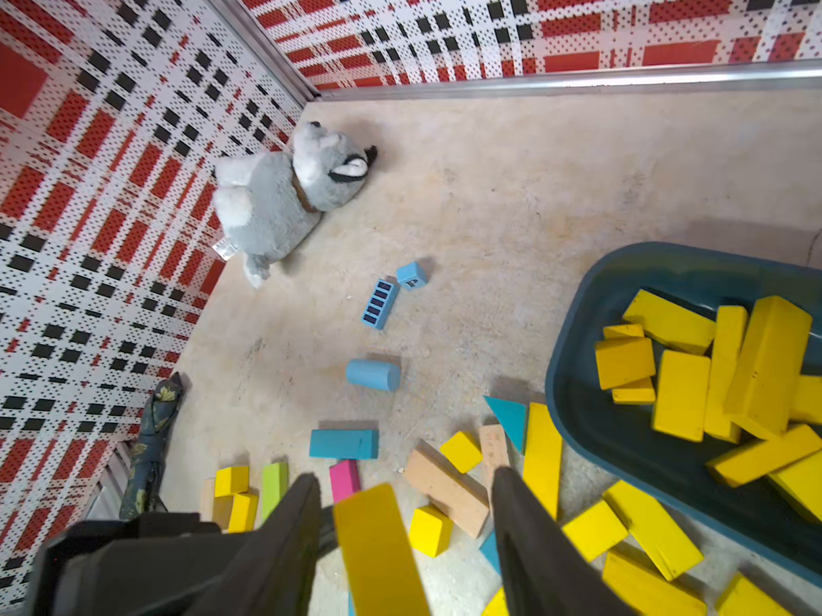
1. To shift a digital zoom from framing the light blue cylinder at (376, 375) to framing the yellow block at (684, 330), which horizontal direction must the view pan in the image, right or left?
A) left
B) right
B)
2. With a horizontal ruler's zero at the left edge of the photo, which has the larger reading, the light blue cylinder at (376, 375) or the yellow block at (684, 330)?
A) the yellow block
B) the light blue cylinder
A)
